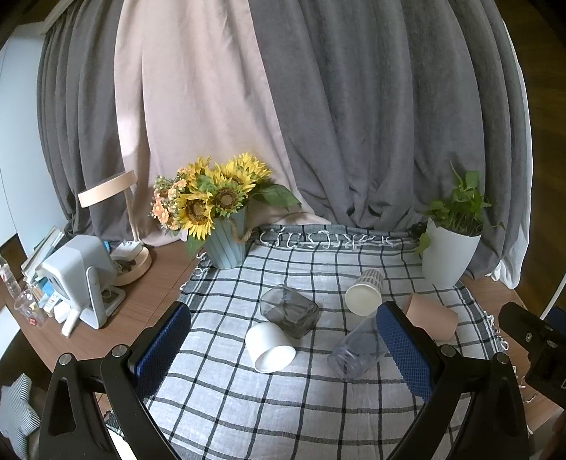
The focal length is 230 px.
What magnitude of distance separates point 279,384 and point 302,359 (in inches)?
2.34

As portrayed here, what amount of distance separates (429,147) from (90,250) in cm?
84.1

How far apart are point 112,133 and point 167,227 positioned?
0.491 meters

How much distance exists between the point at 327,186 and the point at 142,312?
55.0cm

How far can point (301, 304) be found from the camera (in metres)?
0.379

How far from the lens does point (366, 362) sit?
0.266m

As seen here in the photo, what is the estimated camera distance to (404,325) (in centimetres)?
7.9

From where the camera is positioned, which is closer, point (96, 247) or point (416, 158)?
point (96, 247)

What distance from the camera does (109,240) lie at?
717 mm

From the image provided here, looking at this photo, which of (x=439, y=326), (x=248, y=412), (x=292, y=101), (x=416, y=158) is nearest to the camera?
(x=248, y=412)

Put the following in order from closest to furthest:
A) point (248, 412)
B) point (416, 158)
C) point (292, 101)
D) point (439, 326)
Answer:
1. point (248, 412)
2. point (439, 326)
3. point (292, 101)
4. point (416, 158)

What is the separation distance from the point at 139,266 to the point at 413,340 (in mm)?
663

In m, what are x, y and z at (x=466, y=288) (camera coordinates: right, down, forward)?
(0.446, 0.136, 0.403)

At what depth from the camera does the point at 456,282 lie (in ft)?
1.397

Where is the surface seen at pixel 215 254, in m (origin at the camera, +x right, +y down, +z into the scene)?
(-0.167, 0.061, 0.539)

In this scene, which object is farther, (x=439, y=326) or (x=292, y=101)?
(x=292, y=101)

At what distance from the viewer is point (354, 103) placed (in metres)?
0.437

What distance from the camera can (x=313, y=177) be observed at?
608 millimetres

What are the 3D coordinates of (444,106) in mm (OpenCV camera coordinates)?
(376, -294, 372)

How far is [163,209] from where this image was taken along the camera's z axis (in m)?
0.399

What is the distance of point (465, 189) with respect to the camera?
381 millimetres

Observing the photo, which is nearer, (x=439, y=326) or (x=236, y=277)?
(x=439, y=326)

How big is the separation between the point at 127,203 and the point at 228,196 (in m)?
0.425
